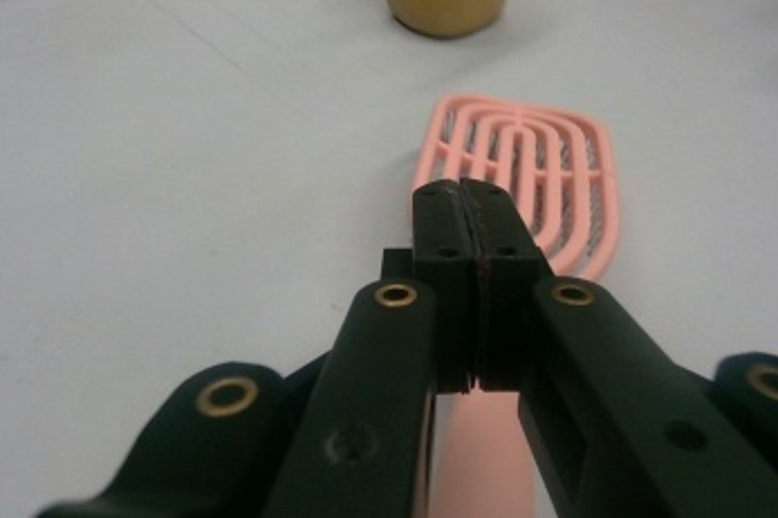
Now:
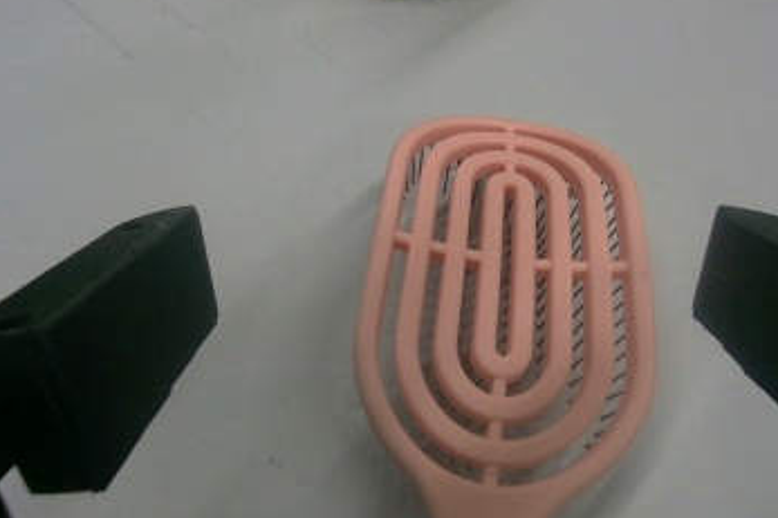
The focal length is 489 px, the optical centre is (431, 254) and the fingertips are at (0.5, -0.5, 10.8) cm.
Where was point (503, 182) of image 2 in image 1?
[513, 130]
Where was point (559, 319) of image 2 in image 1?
[552, 201]
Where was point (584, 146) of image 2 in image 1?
[572, 115]
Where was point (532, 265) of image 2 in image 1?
[533, 174]
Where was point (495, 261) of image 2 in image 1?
[507, 170]
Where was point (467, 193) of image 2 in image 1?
[487, 134]
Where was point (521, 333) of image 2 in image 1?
[526, 208]
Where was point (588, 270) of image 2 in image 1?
[572, 176]
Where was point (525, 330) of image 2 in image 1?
[529, 208]
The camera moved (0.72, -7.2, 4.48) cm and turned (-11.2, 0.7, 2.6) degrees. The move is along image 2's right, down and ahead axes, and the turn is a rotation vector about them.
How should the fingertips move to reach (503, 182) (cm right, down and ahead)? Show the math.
Same point in image 1: (513, 130)
Lens distortion: small
With the camera's turn undone = (513, 130) rotated by (11.2, -0.7, -2.6) degrees = (504, 18)
Disparity in y = 18 − 182 = -164 px
Pixels from centre = 18 − 254 = -236 px
Depth = (focal length × move down − pixels from centre × move ahead) ÷ disparity = (489 × (-7.2) − (-236) × 4.48) ÷ (-164) = (-3520.8 − (-1057.28)) ÷ (-164) = -2463.52 ÷ (-164) = 15.0 cm
Right of the camera = (x − centre x) × depth ÷ focal length = (503 − 431) × 15.0 ÷ 489 = 2.2 cm
Down from the camera = (y − centre y) × depth ÷ focal length = (182 − 254) × 15.0 ÷ 489 = -2.2 cm
From the fingertips = (right, down, depth) − fingertips = (2.2, -2.2, 15.0) − (0.5, -0.5, 10.8) = (1.7, -1.7, 4.2) cm
Between the fingers? no
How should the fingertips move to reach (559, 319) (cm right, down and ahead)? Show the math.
Same point in image 1: (552, 201)
Lens distortion: small
With the camera's turn undone = (552, 201) rotated by (11.2, -0.7, -2.6) degrees = (546, 96)
Disparity in y = 96 − 319 = -223 px
Pixels from centre = 96 − 254 = -158 px
Depth = (focal length × move down − pixels from centre × move ahead) ÷ disparity = (489 × (-7.2) − (-158) × 4.48) ÷ (-223) = (-3520.8 − (-707.84)) ÷ (-223) = -2812.96 ÷ (-223) = 12.6 cm
Right of the camera = (x − centre x) × depth ÷ focal length = (559 − 431) × 12.6 ÷ 489 = 3.3 cm
Down from the camera = (y − centre y) × depth ÷ focal length = (319 − 254) × 12.6 ÷ 489 = 1.7 cm
From the fingertips = (right, down, depth) − fingertips = (3.3, 1.7, 12.6) − (0.5, -0.5, 10.8) = (2.8, 2.2, 1.8) cm
Between the fingers? no
